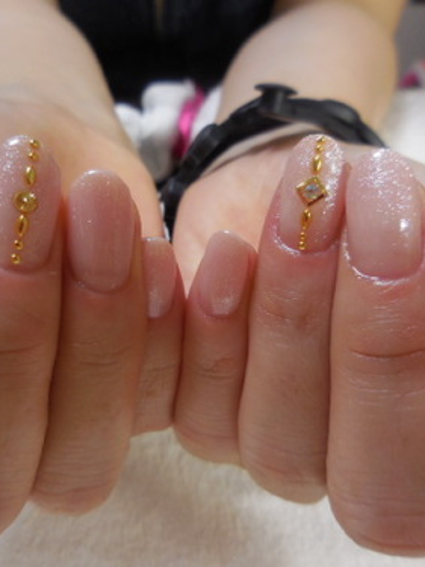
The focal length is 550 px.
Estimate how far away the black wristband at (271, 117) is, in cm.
16.5
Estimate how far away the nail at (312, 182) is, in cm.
9.4
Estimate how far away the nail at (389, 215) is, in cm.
8.7
